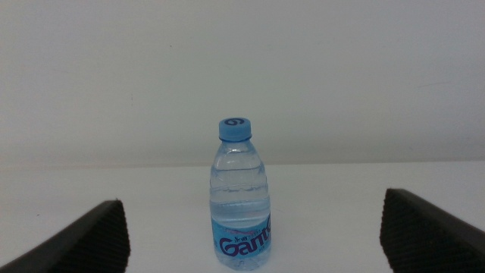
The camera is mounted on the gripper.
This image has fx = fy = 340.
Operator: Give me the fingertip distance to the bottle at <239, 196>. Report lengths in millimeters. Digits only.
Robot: 218
